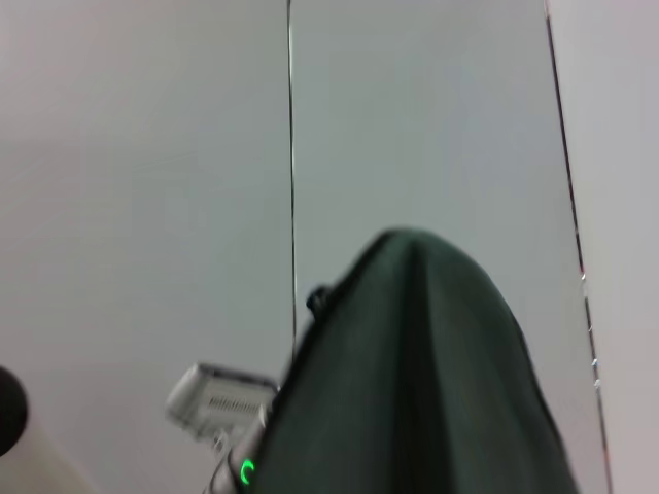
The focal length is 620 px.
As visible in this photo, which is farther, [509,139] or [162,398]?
[509,139]

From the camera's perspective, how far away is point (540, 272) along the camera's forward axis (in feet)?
2.800

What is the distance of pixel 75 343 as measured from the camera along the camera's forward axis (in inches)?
29.19

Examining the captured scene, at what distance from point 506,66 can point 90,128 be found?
0.598 meters

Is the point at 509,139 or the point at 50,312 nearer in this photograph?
the point at 50,312

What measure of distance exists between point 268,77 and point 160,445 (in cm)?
50.2

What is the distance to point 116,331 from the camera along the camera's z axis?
29.62 inches

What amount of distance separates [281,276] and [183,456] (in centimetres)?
24.2

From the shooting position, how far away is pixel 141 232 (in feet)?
2.595

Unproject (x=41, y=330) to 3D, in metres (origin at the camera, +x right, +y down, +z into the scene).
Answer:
(-0.346, 0.097, 0.740)

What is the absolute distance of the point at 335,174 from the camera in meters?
0.852

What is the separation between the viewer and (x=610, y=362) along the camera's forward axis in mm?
827

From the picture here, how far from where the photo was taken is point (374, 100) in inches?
35.10

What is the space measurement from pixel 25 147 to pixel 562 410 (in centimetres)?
76.3

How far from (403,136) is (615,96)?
0.279m

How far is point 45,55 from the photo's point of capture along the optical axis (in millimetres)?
838

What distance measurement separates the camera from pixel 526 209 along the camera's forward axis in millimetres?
876

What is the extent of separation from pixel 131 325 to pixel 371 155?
0.386 m

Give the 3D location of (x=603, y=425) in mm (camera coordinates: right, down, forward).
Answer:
(349, 232, 823)

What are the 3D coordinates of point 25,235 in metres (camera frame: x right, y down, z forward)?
(-0.379, -0.016, 0.768)
